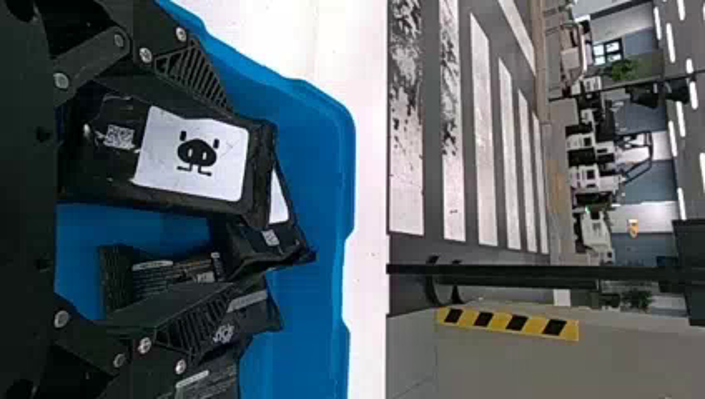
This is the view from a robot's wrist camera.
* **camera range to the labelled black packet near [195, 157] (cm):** 24.5
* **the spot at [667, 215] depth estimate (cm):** 637.6
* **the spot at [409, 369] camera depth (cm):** 198.3
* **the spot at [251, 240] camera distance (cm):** 28.1
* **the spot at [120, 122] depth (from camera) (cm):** 21.9
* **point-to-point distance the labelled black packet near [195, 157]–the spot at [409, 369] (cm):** 203.3
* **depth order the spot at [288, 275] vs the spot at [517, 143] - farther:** spot at [517, 143]
